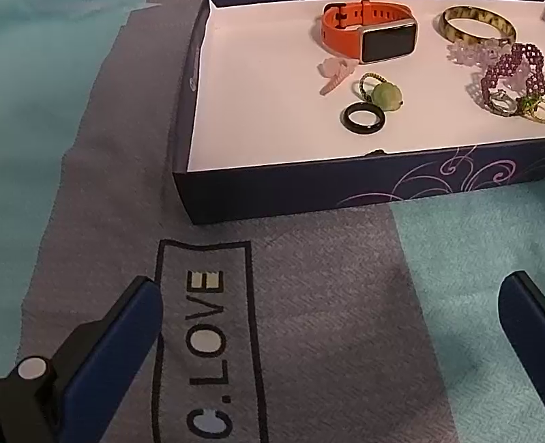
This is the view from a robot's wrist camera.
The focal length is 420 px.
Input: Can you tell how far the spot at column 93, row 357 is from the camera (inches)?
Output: 3.1
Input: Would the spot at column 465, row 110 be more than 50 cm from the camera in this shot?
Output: no
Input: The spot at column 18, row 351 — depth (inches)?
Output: 5.9
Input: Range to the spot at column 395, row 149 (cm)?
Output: 20.0
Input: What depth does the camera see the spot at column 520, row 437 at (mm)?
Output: 115
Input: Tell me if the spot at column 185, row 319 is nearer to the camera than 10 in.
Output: yes
